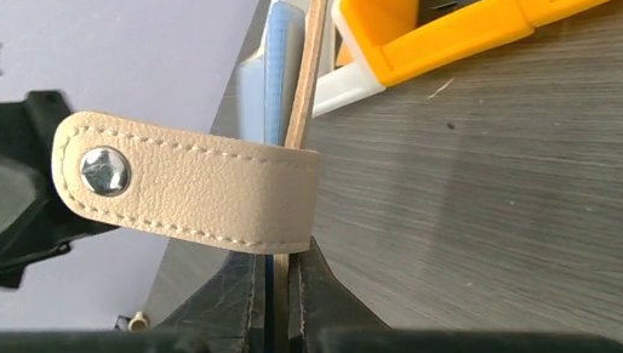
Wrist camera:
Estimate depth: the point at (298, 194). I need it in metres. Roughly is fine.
0.11 m.
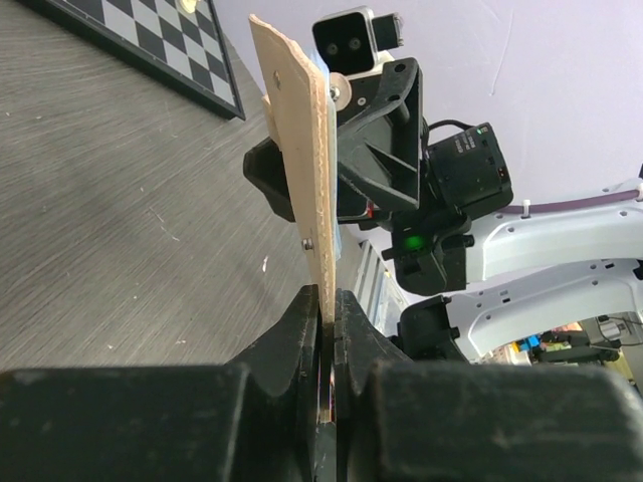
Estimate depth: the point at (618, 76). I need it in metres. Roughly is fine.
0.61 m.
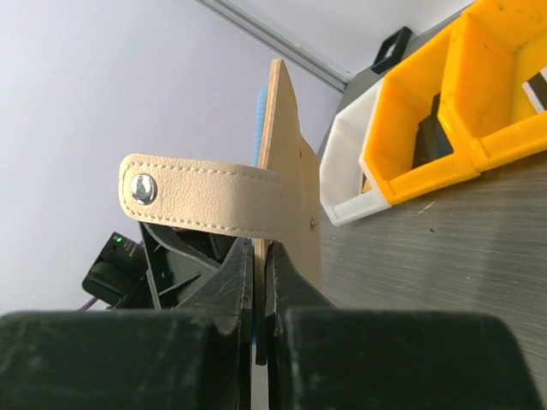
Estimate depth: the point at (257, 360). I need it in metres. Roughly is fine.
0.09 m.
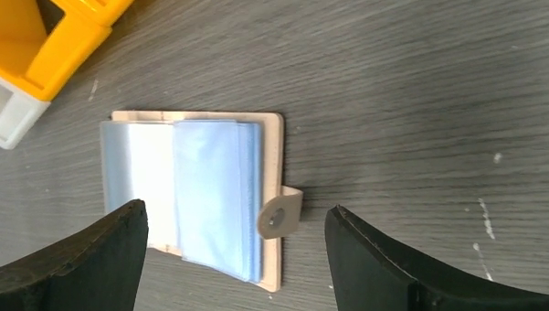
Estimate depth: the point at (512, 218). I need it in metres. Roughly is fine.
0.16 m.
